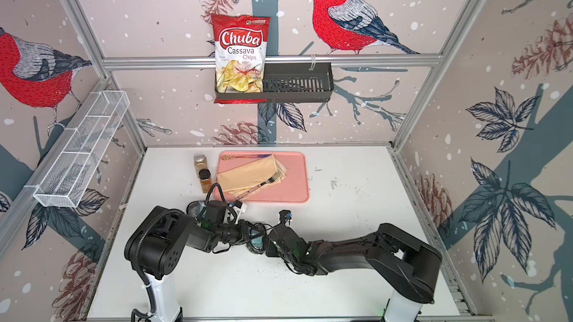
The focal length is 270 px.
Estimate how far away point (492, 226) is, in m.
0.763
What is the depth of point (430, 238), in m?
0.964
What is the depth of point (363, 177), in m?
1.114
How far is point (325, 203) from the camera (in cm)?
103.9
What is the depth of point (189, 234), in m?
0.567
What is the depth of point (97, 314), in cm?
80.0
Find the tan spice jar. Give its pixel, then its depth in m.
(200, 161), 1.048 m
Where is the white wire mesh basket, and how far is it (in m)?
(102, 112), 0.910 m
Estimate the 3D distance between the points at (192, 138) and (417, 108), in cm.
97.8
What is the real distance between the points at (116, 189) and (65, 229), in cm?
34.6
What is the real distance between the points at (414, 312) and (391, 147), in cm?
86.4
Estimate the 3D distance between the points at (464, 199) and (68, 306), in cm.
127.5
